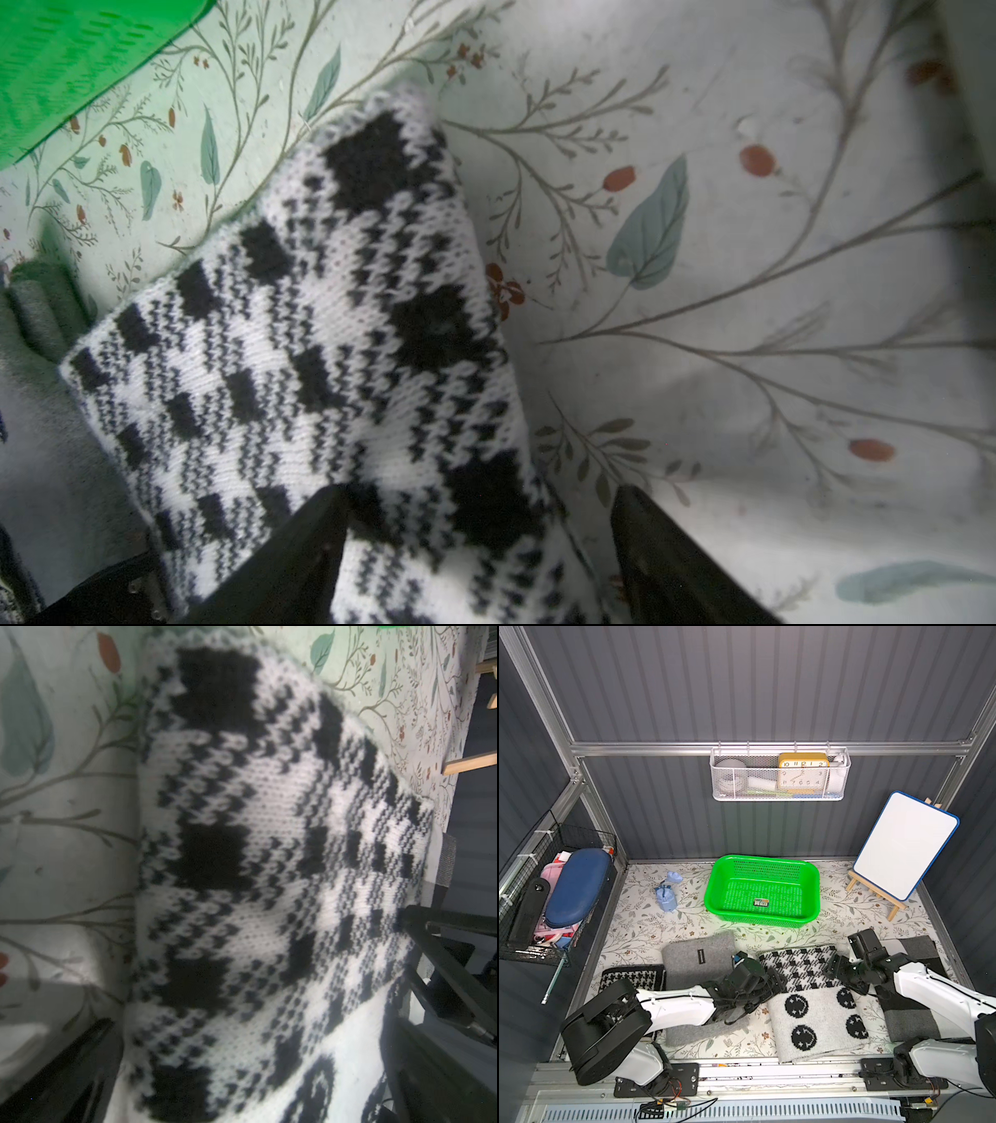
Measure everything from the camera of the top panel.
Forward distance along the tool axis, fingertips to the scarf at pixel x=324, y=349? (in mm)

About 18 mm.

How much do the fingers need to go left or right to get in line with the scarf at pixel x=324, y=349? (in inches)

1.8 in left.

